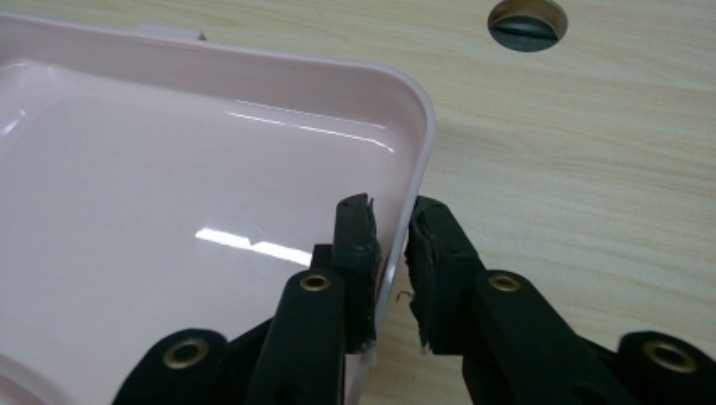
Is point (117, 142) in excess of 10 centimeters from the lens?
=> Yes.
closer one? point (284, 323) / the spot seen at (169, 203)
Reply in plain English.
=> Point (284, 323), by the look of it.
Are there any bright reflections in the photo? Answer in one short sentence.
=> Yes, there are bright white reflections on the shiny pale pink surface.
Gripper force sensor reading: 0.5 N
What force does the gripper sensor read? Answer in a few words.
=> 0.5 N
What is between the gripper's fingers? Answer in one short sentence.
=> The raised edge of a pale pink plastic tray is between the fingers.
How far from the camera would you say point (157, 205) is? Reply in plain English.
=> Around 18.2 centimeters.
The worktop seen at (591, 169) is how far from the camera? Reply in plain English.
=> 20.0 centimeters, roughly.
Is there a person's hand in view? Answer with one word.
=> No
